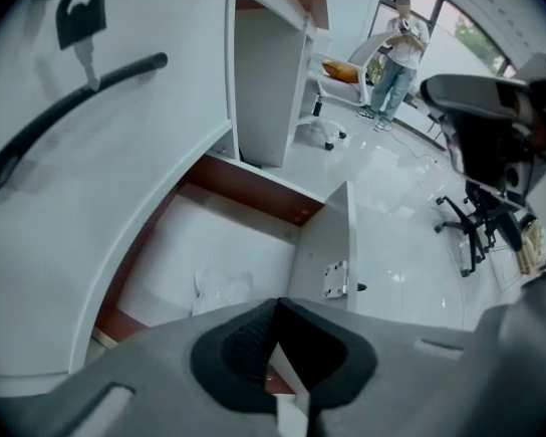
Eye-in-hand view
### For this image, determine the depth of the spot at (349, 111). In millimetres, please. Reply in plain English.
As far as I can tell, the spot at (349, 111) is 1627 mm from the camera.

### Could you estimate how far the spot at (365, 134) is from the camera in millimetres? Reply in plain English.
Seen from the camera, the spot at (365, 134) lies at a depth of 1301 mm.

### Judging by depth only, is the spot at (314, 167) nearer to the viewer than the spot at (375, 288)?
no

